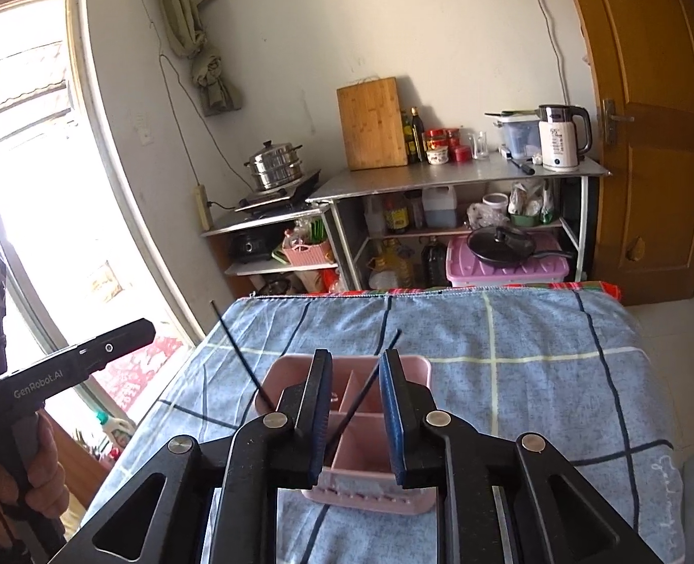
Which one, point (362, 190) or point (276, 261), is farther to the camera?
point (276, 261)

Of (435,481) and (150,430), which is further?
(150,430)

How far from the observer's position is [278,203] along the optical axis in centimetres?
131.3

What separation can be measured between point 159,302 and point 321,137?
4.023ft

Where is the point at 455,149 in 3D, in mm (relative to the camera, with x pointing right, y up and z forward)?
(485, 598, 1261)

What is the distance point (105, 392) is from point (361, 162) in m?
1.626

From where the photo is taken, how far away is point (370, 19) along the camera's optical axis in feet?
3.597

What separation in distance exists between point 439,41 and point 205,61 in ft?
4.020

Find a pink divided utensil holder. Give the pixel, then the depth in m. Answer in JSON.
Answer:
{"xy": [366, 492], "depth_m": 0.232}

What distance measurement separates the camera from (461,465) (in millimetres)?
59

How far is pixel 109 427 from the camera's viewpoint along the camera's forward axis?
0.918 meters

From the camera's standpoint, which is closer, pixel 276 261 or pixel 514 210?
pixel 514 210

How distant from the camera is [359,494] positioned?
243 mm

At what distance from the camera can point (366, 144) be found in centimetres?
142.1

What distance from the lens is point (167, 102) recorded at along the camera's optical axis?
118.9 centimetres

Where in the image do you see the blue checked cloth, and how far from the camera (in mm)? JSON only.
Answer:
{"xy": [533, 347], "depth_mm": 367}

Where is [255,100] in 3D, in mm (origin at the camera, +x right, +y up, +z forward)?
(-521, 1019, 1489)

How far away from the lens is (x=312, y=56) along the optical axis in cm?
128.2

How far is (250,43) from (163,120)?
64.7 cm
